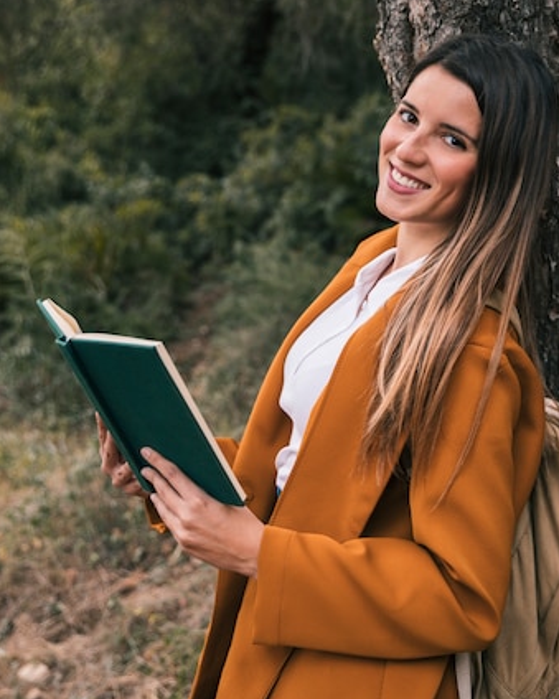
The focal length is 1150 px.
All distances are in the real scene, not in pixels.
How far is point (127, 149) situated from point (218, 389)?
4.55m

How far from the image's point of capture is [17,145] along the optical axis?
390 inches

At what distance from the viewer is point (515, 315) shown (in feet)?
6.06

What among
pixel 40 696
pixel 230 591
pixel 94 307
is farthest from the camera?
pixel 94 307

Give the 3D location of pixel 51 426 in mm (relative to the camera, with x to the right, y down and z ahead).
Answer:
(-1256, 421, 6448)

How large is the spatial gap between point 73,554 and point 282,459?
116 inches

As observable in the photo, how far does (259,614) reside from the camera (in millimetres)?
1765

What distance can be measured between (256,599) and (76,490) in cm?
355

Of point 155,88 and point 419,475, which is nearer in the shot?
point 419,475

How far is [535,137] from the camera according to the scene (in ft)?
5.98

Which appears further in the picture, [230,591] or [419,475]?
[230,591]

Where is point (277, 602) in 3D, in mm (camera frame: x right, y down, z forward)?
(-2, 380, 1754)

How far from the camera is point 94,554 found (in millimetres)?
4724

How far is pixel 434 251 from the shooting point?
1895mm

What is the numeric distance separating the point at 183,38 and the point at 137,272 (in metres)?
3.06

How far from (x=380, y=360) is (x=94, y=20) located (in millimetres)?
8104

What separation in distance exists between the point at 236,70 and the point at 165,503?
9253 mm

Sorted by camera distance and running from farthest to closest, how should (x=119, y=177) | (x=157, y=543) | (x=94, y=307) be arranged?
(x=119, y=177), (x=94, y=307), (x=157, y=543)

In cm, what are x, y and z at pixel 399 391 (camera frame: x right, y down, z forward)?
(18, 6, 172)

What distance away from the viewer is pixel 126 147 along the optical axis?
10304mm

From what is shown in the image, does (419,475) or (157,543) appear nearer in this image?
(419,475)

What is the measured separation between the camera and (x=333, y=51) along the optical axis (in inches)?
358

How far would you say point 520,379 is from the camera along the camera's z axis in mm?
1796
